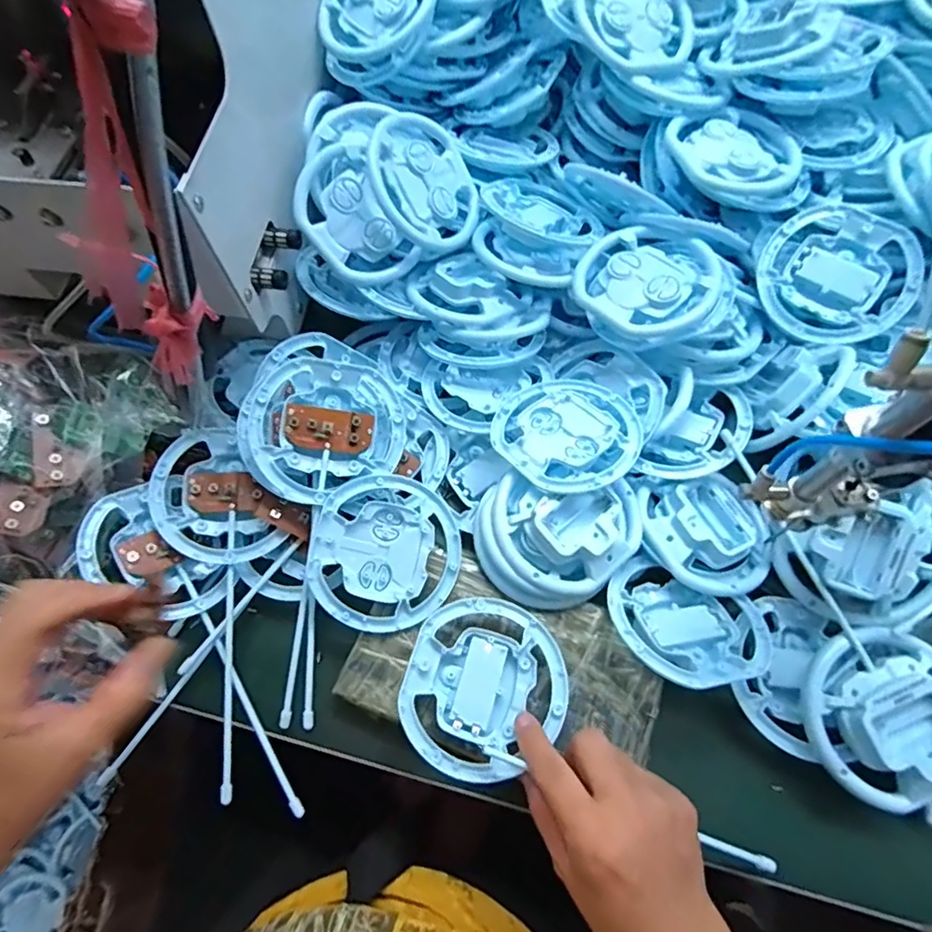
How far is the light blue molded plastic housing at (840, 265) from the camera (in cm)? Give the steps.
Opposite edges: (754, 273), (925, 273)
Real size ≈ 12.9 cm
Size in pixels = 925 - 754 = 171 px
Focal length ≈ 560 px
Distance from the camera = focal length × real size / size in pixels = 560 × 12.9 / 171 = 42.2 cm
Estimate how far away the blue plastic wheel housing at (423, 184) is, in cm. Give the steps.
Opposite edges: (390, 115), (454, 251)
Real size ≈ 12.0 cm
Size in pixels = √((454 - 390)² + (251 - 115)²) = 150 px
Distance from the camera = focal length × real size / size in pixels = 560 × 12.0 / 150 = 44.8 cm
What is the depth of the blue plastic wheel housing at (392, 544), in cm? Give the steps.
Opposite edges: (380, 475), (380, 634)
Real size ≈ 11.1 cm
Size in pixels = 634 - 475 = 159 px
Distance from the camera = focal length × real size / size in pixels = 560 × 11.1 / 159 = 39.1 cm
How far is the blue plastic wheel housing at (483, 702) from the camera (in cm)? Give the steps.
Opposite edges: (483, 596), (483, 785)
Real size ≈ 12.1 cm
Size in pixels = 785 - 596 = 189 px
Distance from the camera = focal length × real size / size in pixels = 560 × 12.1 / 189 = 35.9 cm
